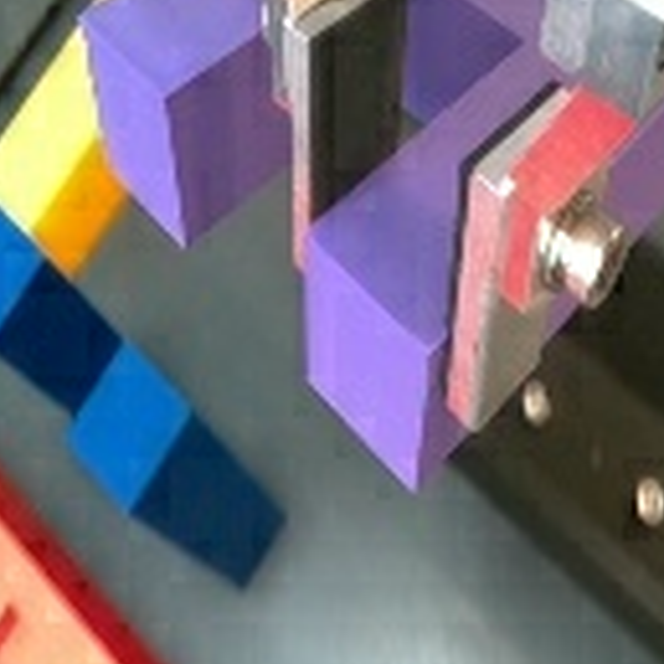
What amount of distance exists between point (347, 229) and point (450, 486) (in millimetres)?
178

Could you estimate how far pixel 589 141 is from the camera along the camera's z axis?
120 millimetres

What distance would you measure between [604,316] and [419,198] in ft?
0.549

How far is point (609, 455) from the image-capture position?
29.8 centimetres

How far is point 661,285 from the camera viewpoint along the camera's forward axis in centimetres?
28.7

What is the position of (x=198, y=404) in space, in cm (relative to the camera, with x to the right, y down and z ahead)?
(-5.8, 2.4, 35.3)

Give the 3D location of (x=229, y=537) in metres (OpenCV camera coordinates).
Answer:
(-0.037, 0.056, 0.290)

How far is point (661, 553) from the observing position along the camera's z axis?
11.16 inches

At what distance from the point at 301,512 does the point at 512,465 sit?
99mm

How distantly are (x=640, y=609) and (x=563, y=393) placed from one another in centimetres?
7.9

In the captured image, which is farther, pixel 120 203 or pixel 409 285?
pixel 120 203

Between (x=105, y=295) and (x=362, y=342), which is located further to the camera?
(x=105, y=295)

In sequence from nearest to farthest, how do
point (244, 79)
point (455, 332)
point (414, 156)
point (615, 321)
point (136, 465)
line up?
point (455, 332) < point (414, 156) < point (244, 79) < point (136, 465) < point (615, 321)

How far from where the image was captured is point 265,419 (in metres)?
0.343

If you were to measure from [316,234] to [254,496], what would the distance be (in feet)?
0.510

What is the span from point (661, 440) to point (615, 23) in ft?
0.709

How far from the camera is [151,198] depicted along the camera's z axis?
0.651 feet

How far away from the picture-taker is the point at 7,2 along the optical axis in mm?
424

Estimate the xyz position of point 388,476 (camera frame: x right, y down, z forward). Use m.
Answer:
(0.023, 0.044, 0.323)

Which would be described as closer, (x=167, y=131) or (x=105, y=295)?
(x=167, y=131)

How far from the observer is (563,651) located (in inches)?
11.32

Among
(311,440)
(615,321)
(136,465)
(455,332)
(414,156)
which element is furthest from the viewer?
(311,440)

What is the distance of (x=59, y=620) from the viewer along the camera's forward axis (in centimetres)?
27.8
